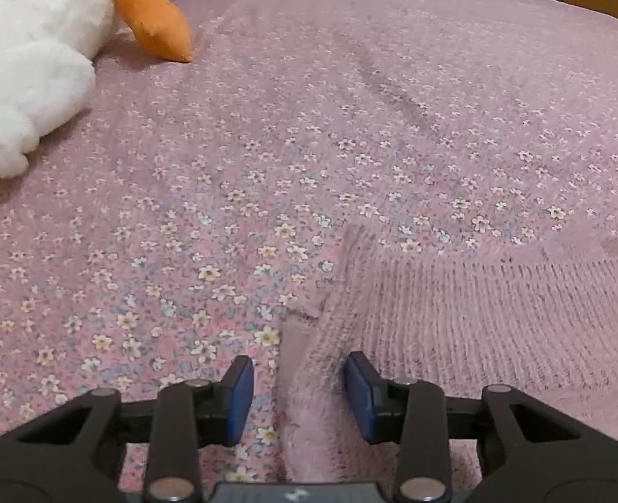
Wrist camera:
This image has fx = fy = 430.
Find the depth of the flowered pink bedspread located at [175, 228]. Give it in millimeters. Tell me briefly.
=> 251 mm from the camera.
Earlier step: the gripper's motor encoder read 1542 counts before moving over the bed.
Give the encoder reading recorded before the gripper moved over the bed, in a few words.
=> 1542 counts
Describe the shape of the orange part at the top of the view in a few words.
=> Rounded and tapering
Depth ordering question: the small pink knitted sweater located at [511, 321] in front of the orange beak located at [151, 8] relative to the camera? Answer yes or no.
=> yes
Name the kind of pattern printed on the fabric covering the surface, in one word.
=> Floral
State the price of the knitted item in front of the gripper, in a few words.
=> Can't tell from the photo
